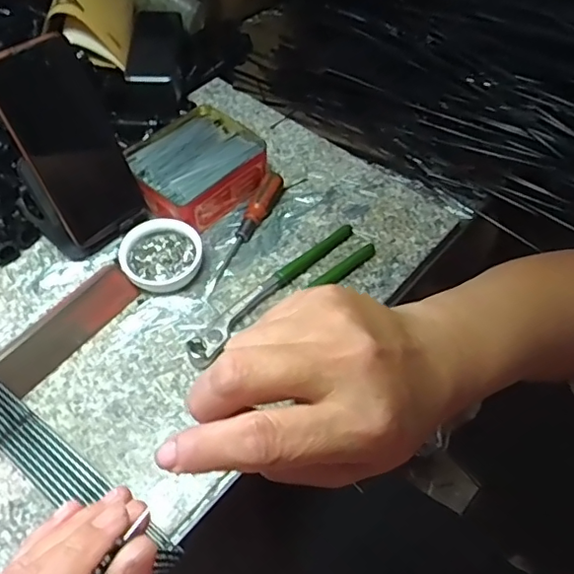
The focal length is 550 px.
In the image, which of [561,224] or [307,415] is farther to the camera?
[561,224]

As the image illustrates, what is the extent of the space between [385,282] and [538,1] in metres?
0.382

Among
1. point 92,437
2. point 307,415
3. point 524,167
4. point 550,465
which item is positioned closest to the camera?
point 307,415

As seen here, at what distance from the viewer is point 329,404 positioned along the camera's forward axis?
0.192 metres

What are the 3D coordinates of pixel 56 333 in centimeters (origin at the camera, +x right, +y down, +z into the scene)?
(-19.3, 3.9, 46.5)

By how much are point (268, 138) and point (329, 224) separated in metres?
0.147

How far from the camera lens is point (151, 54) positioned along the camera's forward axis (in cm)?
62.3

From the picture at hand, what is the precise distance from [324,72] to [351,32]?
56mm

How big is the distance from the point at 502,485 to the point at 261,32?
2.949ft

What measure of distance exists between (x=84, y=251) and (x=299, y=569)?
0.371 m

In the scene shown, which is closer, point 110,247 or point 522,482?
point 110,247

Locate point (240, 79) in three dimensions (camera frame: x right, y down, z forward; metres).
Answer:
(-0.062, -0.277, 0.739)

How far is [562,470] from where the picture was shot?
966 millimetres

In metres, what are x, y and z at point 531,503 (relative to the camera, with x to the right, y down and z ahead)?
(0.449, 0.398, 1.020)

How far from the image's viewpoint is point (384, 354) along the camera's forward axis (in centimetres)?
20.5

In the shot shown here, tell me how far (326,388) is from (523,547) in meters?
1.057

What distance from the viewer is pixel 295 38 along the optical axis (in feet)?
2.356

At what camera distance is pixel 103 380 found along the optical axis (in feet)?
1.501

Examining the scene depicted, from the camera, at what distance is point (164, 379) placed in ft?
1.506

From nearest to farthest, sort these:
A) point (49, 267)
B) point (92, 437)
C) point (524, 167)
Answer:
point (92, 437) < point (49, 267) < point (524, 167)

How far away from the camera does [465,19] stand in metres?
0.640

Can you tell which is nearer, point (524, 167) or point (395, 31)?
point (524, 167)

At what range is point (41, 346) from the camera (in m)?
0.459
